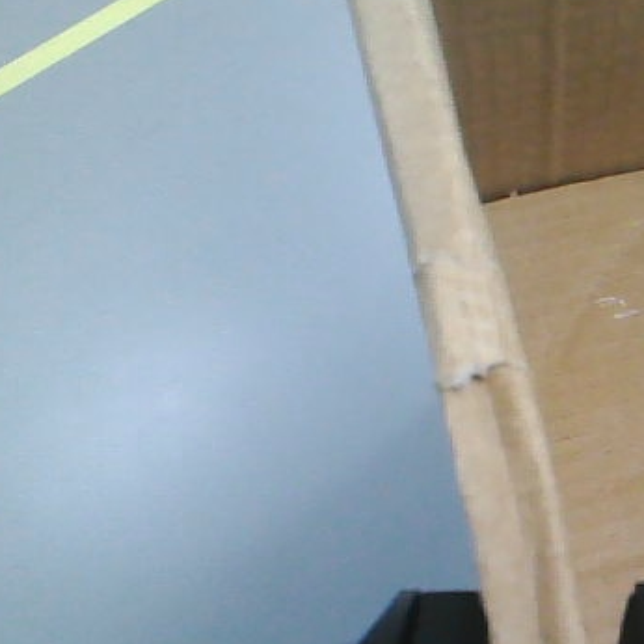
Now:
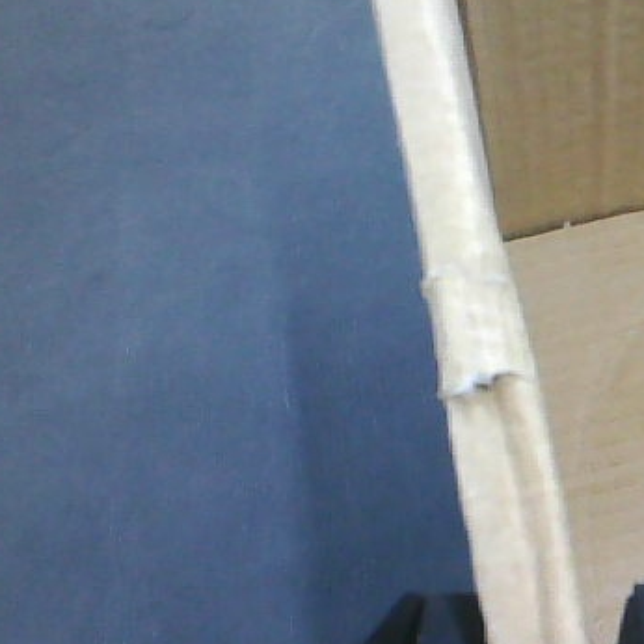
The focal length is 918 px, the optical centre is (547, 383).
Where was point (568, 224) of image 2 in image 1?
[515, 193]
